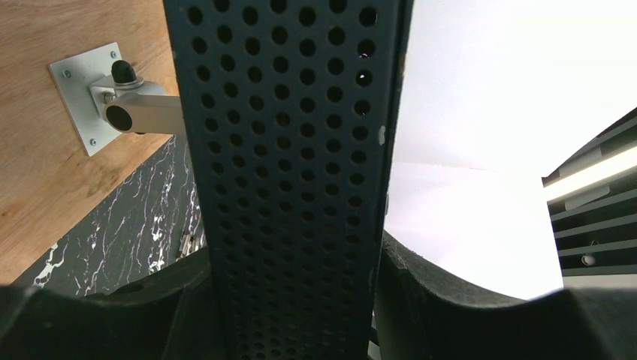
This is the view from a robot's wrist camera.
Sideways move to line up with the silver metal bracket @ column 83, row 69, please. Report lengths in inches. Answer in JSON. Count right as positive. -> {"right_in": -9.4}
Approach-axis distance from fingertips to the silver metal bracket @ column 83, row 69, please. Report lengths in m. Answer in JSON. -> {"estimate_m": 0.224}
